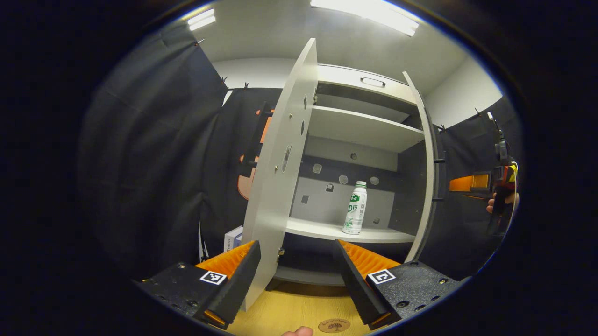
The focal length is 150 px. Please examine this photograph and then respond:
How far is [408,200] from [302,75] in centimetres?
66.2

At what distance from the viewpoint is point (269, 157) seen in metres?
0.180

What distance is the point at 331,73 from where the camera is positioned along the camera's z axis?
1.719ft

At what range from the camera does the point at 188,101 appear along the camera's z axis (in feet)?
2.105

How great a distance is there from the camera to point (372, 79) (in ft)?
1.638

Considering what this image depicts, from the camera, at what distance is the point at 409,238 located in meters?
0.375

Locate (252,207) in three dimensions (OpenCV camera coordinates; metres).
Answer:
(-0.054, 0.051, 0.166)

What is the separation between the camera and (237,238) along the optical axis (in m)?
0.402

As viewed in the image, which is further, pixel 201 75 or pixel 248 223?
pixel 201 75

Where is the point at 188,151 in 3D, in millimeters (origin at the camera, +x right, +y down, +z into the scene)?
(-658, -126, 719)

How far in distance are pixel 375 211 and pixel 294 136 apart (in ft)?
2.049

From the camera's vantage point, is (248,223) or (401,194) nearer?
(248,223)

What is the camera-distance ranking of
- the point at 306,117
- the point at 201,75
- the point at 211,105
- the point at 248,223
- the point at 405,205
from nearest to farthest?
1. the point at 248,223
2. the point at 306,117
3. the point at 405,205
4. the point at 201,75
5. the point at 211,105

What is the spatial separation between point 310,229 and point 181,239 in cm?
76.5

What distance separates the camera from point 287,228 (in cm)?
41.3

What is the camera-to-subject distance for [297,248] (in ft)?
2.207

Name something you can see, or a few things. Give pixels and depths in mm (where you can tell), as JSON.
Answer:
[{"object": "bottle", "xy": [355, 208], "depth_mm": 452}, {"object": "pale wood-grain table", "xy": [299, 312]}, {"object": "small round wooden disc", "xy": [334, 325]}, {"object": "cabinet", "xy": [364, 126], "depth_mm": 534}]

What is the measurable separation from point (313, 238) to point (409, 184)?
1.779 ft
